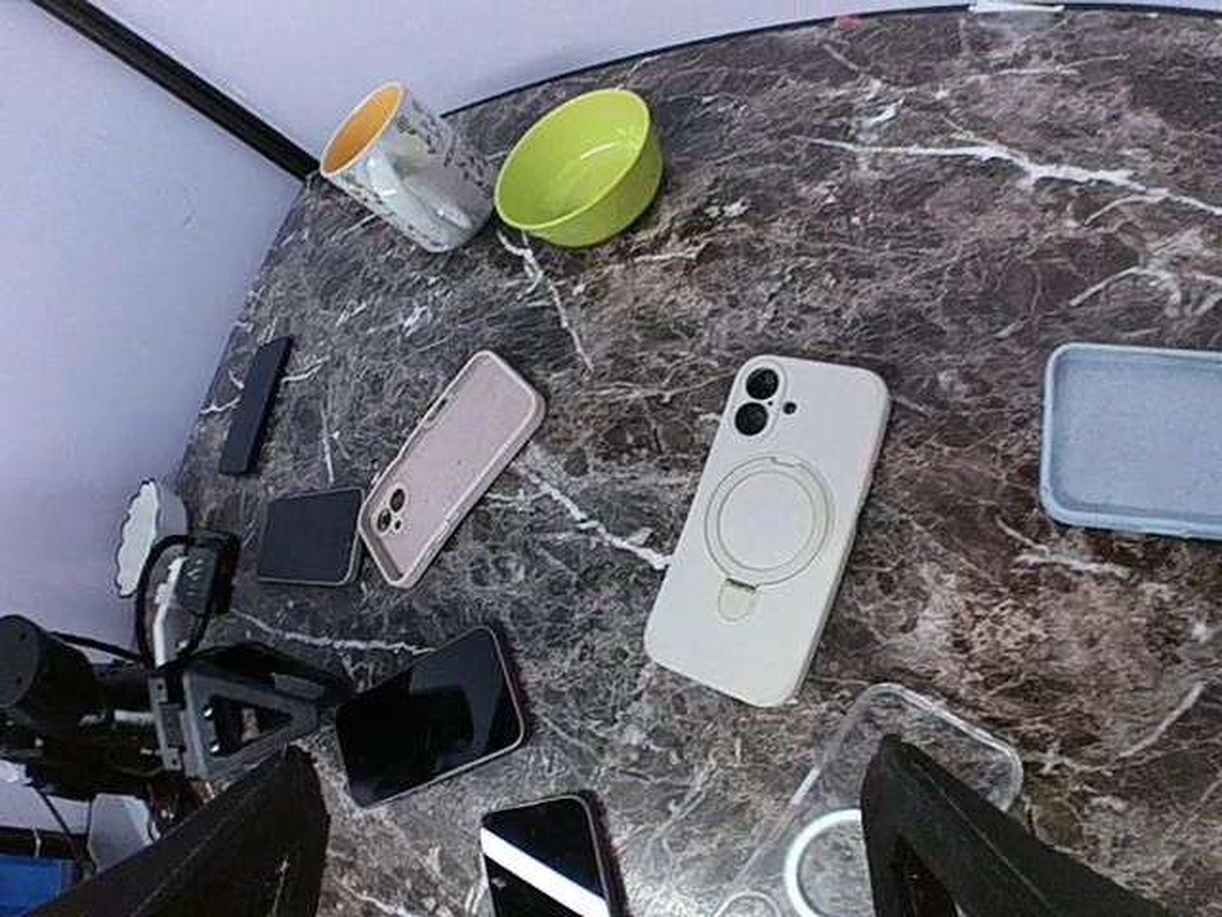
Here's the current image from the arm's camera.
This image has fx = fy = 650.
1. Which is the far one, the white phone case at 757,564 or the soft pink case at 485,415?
the soft pink case
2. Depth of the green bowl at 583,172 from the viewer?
41.3 cm
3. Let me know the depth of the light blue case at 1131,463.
19.7 cm
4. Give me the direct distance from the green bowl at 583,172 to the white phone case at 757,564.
28.8 cm
